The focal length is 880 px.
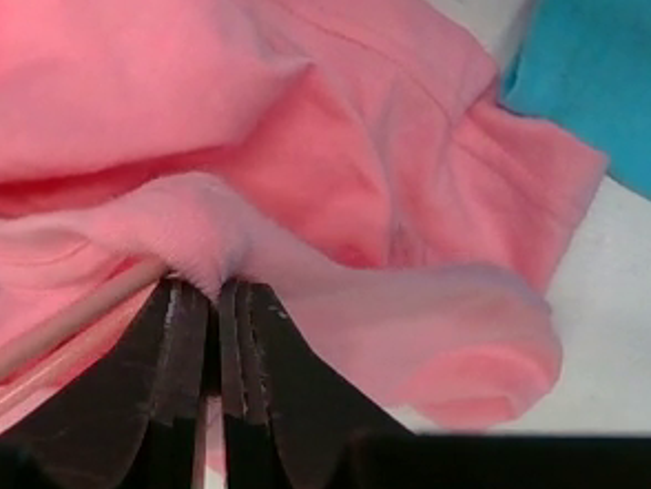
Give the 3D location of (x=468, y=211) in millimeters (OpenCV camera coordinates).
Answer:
(41, -10, 263)

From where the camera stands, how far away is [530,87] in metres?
0.267

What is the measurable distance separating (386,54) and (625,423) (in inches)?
5.79

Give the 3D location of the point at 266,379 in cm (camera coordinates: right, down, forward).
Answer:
(-0.7, 1.5, 9.6)

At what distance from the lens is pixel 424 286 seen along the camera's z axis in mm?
250

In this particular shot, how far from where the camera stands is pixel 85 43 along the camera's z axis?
0.209 metres

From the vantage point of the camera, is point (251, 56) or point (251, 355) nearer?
point (251, 355)

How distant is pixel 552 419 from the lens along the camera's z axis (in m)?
0.295

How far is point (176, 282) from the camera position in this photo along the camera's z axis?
5.62 inches

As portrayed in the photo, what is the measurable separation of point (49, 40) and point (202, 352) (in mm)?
128

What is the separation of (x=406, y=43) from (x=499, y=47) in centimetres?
3.5

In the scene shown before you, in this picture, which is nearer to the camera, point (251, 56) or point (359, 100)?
point (251, 56)

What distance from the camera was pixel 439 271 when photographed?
255 millimetres

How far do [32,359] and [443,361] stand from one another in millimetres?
117

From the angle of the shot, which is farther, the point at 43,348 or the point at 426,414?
the point at 426,414

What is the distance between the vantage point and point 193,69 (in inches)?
8.35

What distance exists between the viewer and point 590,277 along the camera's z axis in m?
0.288
